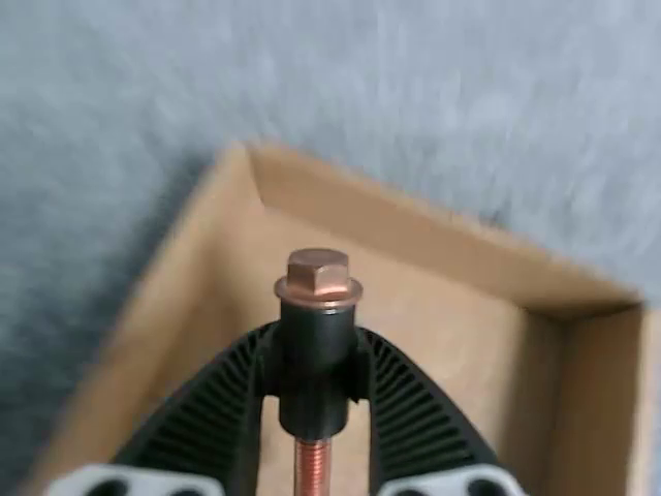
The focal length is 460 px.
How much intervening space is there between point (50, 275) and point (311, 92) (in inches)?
5.33

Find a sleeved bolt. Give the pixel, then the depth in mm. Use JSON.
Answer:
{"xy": [318, 282], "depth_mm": 109}

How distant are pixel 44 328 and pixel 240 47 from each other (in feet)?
0.49

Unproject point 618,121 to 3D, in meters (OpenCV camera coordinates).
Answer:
(0.141, -0.065, 0.240)

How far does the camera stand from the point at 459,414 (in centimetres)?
9.1

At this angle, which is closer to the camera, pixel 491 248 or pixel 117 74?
pixel 491 248

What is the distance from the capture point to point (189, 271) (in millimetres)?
149

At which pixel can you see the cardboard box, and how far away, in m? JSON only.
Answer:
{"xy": [413, 253], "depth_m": 0.184}

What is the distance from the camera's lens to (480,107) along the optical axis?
232 millimetres

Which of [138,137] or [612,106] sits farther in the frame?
[612,106]

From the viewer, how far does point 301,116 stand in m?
0.22

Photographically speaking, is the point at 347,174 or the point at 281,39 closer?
the point at 347,174

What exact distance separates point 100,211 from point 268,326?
0.353 feet

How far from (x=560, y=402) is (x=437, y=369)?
0.160ft

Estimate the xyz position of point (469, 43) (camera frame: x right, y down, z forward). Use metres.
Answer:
(0.067, -0.108, 0.247)

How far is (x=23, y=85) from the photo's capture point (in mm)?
204

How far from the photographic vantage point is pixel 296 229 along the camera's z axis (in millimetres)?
191

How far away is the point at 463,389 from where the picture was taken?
180 mm

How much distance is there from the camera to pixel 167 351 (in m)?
0.16
